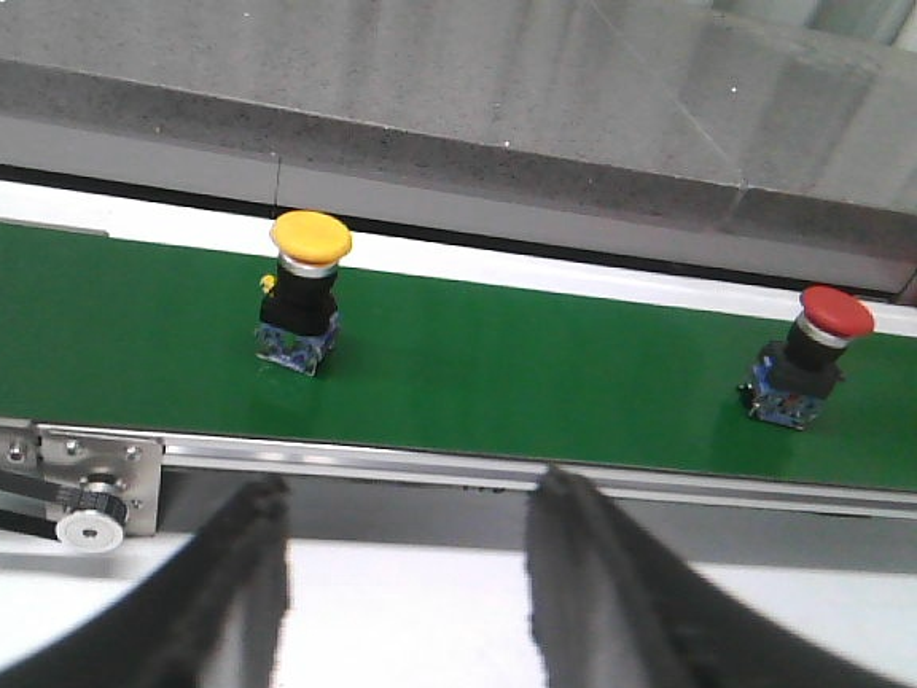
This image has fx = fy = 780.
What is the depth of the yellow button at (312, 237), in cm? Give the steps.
Physical span ≈ 3.5 cm
Edge pixels: (274, 225), (348, 249)
Span in the image = √((348 - 274)² + (249 - 225)²) = 78 px
Distance = focal length × physical span / span in the image = 780 × 3.5 / 78 = 35.0 cm
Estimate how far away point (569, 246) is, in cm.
68.3
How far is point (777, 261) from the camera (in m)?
0.712
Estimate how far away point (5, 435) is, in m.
0.330
